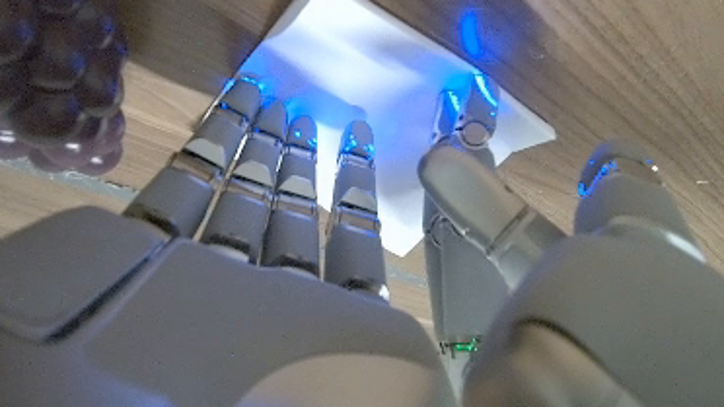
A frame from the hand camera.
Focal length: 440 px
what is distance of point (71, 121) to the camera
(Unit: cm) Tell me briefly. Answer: About 11.9 cm from the camera.
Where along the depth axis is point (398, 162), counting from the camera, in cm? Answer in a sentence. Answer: The depth is 20.1 cm.
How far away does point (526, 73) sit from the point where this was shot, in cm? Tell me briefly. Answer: Approximately 18.2 cm.
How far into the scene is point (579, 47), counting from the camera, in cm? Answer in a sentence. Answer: Point (579, 47) sits about 17.2 cm away.
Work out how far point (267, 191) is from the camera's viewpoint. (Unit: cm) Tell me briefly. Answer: Depth: 12.0 cm.
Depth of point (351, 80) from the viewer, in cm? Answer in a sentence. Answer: The camera is 16.3 cm from point (351, 80).
